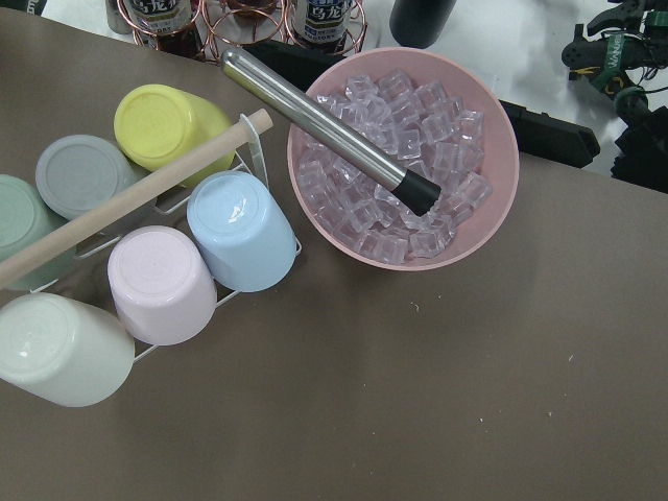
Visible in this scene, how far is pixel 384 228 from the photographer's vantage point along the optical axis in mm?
448

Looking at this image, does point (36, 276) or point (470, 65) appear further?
point (470, 65)

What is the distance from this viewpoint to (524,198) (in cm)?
51.5

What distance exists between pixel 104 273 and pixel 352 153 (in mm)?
261

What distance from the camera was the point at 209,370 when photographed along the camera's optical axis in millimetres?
455

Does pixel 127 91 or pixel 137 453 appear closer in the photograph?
pixel 137 453

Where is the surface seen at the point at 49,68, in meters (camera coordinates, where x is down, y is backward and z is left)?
(-0.188, -0.490, 0.289)

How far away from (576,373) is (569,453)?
78 millimetres

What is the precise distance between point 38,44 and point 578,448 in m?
0.68

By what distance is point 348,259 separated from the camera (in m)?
0.48

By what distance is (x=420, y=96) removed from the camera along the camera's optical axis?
1.482 feet

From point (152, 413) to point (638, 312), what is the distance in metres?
0.49

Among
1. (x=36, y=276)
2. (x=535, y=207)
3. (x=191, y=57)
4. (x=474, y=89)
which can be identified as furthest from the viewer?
(x=191, y=57)

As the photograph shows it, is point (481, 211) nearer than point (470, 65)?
Yes

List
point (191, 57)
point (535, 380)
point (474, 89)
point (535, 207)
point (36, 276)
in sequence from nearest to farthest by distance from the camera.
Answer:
point (36, 276), point (474, 89), point (535, 380), point (535, 207), point (191, 57)

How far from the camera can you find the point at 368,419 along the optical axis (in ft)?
1.51

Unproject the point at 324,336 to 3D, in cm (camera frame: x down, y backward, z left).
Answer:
(8.1, -47.0, 1.0)

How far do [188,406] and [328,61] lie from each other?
1.157 ft

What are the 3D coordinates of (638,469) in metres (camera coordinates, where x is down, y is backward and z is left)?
(0.213, -0.476, -0.300)

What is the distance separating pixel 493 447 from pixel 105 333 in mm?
361

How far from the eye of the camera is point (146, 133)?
325mm

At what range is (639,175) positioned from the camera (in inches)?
23.12

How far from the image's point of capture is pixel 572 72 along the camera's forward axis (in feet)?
2.10
